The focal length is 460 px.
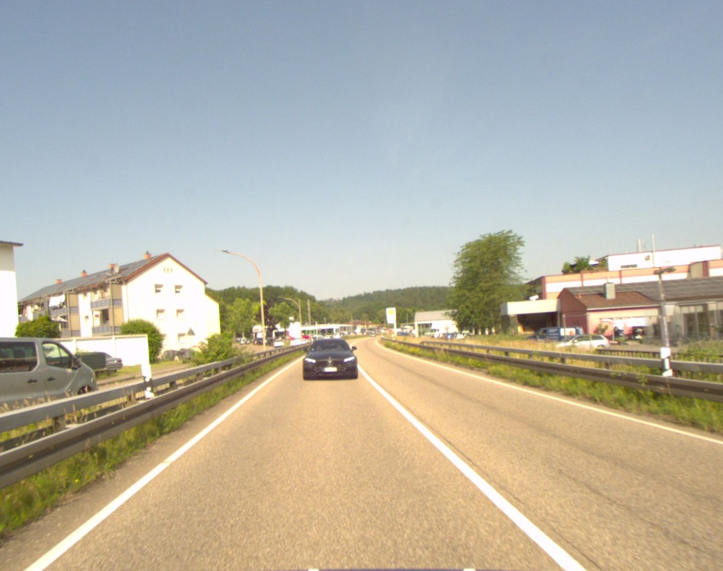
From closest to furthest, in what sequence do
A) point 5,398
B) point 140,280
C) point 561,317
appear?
point 5,398, point 140,280, point 561,317

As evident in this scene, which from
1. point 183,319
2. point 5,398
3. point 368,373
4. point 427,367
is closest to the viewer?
point 5,398

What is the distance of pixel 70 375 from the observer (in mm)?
9803

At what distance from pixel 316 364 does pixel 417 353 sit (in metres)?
16.1

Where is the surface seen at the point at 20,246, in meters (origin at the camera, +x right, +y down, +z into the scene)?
(-27.99, -3.20, 35.42)

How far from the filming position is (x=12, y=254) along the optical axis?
35.6m

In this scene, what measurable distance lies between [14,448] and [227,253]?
22310mm

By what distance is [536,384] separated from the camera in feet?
42.0

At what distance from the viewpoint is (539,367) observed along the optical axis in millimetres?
13086

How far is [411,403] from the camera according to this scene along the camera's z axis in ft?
34.7

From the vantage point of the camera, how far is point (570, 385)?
11629mm

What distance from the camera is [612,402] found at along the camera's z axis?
379 inches

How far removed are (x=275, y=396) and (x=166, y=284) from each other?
39.5 m

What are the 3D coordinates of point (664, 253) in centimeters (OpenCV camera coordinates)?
(4529, -429, 7677)

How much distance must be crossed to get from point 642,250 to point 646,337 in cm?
3910

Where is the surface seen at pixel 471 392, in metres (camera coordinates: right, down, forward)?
(2.85, 2.89, 12.43)

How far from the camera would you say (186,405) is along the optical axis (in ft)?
27.3

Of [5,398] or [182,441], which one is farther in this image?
[5,398]

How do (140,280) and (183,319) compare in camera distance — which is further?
(183,319)

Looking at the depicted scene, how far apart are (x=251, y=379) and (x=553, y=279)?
6817 cm

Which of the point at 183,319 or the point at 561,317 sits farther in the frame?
the point at 561,317

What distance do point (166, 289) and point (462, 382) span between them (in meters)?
40.3

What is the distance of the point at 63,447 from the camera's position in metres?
4.24
